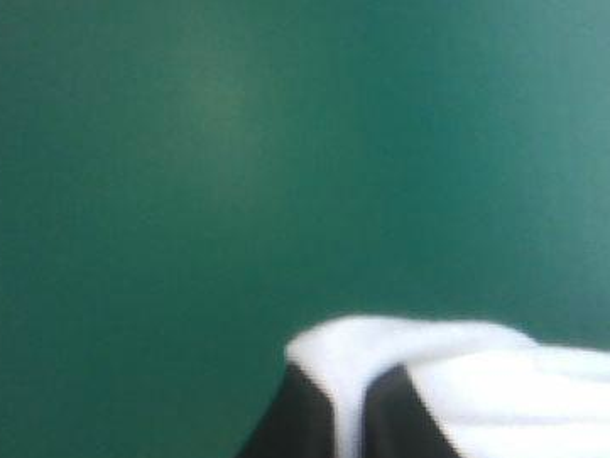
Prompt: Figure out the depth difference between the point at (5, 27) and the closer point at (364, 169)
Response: Relative to the camera, the point at (5, 27) is deeper than the point at (364, 169) by 69 mm.

